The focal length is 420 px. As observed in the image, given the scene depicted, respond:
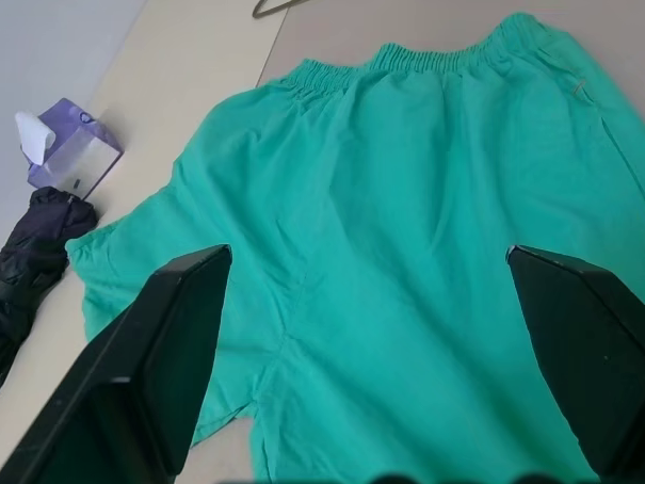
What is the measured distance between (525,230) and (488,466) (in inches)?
4.49

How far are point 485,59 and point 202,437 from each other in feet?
1.02

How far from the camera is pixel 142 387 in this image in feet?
0.20

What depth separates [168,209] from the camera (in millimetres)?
388

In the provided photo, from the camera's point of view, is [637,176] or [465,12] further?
[465,12]

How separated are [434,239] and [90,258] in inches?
12.66

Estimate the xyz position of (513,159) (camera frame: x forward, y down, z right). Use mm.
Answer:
(235, -47, 108)

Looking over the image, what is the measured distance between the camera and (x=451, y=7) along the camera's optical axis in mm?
326

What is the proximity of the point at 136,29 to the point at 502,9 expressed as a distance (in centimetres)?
61.3

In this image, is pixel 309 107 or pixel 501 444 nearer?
pixel 501 444

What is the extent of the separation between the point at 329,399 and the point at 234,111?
27.9 cm

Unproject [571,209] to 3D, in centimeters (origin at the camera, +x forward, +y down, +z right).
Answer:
(20.8, -1.6, 12.5)

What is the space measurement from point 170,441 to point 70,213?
0.47m

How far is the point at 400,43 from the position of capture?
0.34 metres

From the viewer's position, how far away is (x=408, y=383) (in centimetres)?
21.3

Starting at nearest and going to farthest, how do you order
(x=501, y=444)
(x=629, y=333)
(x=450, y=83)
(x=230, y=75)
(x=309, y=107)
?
(x=629, y=333), (x=501, y=444), (x=450, y=83), (x=309, y=107), (x=230, y=75)

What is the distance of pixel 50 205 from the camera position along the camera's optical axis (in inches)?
18.08

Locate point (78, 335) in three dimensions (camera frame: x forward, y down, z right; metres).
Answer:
(0.412, 0.091, -0.239)

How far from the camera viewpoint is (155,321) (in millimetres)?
68

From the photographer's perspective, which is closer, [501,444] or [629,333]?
[629,333]

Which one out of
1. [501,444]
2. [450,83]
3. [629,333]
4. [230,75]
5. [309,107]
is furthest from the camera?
[230,75]

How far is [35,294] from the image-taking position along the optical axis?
0.46 m

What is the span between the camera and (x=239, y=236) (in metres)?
0.32
